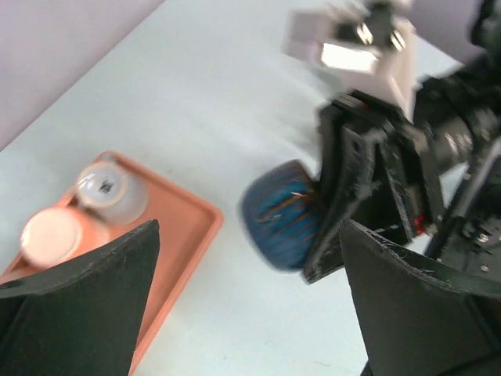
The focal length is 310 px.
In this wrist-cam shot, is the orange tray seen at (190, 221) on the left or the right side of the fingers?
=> I'd say left.
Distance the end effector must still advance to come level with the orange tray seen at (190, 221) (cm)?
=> Still 20.1 centimeters.
